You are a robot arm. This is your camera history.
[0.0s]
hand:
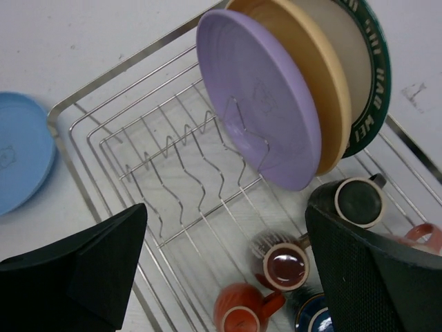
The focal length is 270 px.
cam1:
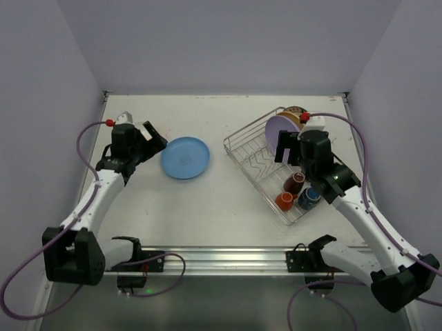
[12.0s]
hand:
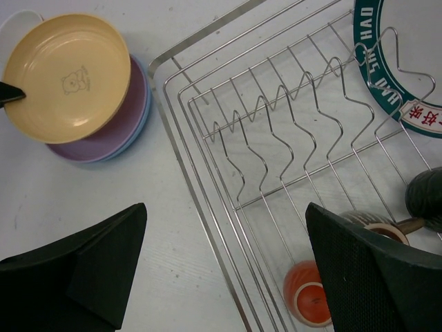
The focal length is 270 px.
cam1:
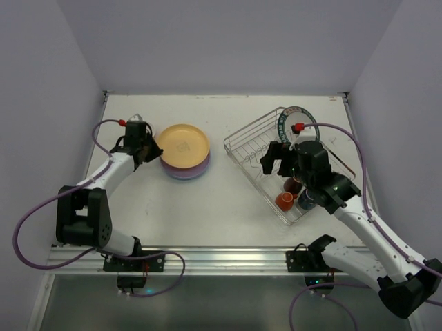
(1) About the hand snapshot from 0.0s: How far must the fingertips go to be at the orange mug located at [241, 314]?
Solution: Approximately 17.2cm.
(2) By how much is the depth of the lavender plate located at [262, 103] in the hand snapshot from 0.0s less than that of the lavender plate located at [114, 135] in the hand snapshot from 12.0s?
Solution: 15.1cm.
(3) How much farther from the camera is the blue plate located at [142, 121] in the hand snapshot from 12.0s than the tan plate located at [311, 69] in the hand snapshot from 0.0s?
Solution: 20.2cm.
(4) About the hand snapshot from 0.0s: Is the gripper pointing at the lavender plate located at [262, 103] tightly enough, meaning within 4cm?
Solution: No.
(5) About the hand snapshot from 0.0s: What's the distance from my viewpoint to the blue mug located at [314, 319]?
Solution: Approximately 24.0cm.
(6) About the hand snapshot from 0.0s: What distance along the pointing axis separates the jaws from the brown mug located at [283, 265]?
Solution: Approximately 0.9cm.
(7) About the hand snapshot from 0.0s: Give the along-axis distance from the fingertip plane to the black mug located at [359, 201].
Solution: Approximately 6.3cm.
